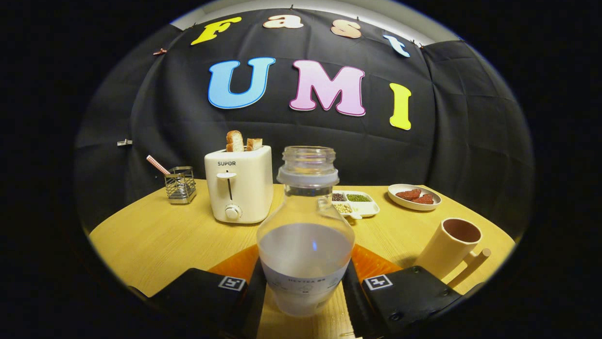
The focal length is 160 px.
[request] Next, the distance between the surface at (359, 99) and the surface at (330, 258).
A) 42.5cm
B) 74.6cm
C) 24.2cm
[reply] B)
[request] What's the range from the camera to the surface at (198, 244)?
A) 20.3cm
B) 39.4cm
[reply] A)
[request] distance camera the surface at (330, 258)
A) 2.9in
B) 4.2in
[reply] A)
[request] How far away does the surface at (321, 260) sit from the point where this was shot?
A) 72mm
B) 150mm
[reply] A)
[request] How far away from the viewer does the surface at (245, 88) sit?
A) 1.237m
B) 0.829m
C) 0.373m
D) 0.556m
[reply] D)
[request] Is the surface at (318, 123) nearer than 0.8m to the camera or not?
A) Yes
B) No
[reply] A)
